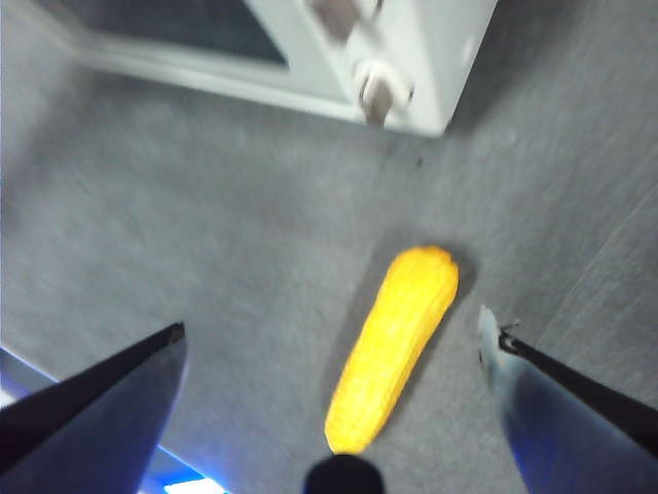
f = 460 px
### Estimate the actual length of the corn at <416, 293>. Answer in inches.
5.3 in.

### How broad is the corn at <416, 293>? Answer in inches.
Around 1.4 in across.

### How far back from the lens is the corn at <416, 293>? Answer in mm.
It's 268 mm away.

